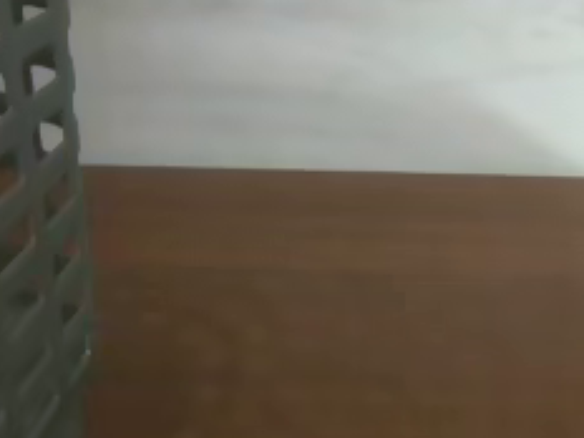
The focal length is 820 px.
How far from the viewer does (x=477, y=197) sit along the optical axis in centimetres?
58.1

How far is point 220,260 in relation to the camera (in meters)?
0.517

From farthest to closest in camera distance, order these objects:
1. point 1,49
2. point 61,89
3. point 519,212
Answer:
point 519,212, point 61,89, point 1,49

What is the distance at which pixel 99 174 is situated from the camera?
0.649 meters

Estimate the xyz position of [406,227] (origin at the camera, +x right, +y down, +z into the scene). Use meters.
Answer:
(0.077, 0.006, 0.545)

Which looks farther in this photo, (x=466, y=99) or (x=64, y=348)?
(x=466, y=99)

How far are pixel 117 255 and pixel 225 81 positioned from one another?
0.566 feet

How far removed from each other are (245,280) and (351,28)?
0.214 m

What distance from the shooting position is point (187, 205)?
0.591 m

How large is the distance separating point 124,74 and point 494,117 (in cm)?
27.4

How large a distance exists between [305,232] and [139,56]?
19.6cm

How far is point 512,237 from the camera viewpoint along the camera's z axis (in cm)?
52.2

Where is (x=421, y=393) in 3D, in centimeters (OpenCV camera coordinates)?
(6.2, 8.4, 38.5)

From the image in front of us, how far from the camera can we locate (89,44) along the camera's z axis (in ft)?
2.115

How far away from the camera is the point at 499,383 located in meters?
0.385

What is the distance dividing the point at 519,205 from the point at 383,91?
0.440 ft

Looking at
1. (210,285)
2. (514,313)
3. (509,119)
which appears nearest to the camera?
(514,313)

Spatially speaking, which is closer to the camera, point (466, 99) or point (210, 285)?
point (210, 285)

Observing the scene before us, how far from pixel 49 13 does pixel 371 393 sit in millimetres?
209

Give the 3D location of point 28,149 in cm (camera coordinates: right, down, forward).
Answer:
(-8.5, -2.2, 29.9)

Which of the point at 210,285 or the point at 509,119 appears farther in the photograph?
the point at 509,119

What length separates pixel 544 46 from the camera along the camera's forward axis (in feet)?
1.897

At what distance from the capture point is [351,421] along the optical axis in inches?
14.58
